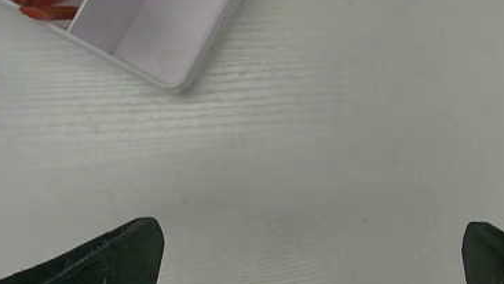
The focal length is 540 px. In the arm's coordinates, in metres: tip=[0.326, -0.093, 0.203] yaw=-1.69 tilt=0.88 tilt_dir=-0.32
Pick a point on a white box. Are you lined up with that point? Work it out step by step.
White box: at (227, 2)
Spot straight below the gripper: (251, 188)
Offset right in the picture ≈ -0.017 m
Offset up in the picture ≈ 0.096 m
Picture right, in the arm's axes = (cos(yaw), sin(yaw)) = (cos(-1.69), sin(-1.69)) = (-0.119, -0.993)
Picture up, in the arm's axes = (-sin(yaw), cos(yaw)) = (0.993, -0.119)
Move = offset right × picture right + offset up × picture up = -0.017 × (-0.119, -0.993) + 0.096 × (0.993, -0.119) = (0.097, 0.005) m
Goal = tip + move = (0.326, -0.093) + (0.097, 0.005) = (0.423, -0.088) m
Distance to move = √(0.097² + 0.005²) = 0.097 m
Lined up (within 0.02 m)? 0.097 ≥ 0.02, so no
